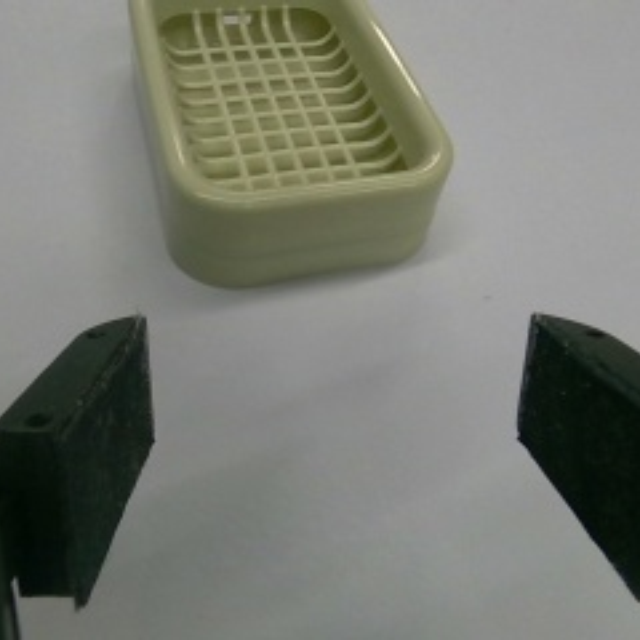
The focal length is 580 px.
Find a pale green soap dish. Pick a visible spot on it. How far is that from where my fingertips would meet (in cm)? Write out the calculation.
Where the fingertips would meet: pixel (326, 358), depth ≈ 11.4 cm
Pale green soap dish: pixel (302, 153), depth ≈ 18.6 cm
Forward = object depth − fingertip depth = 18.6 − 11.4 = 7.2 cm
Right of the fingertips ≈ -0.2 cm
Down from the fingertips ≈ -6.1 cm
Distance = √(forward² + right² + down²) = √(7.2² + (-0.2)² + (-6.1)²) = 9.4 cm
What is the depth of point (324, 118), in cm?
20.1
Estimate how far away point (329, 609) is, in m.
0.129
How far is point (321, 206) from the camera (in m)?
0.155
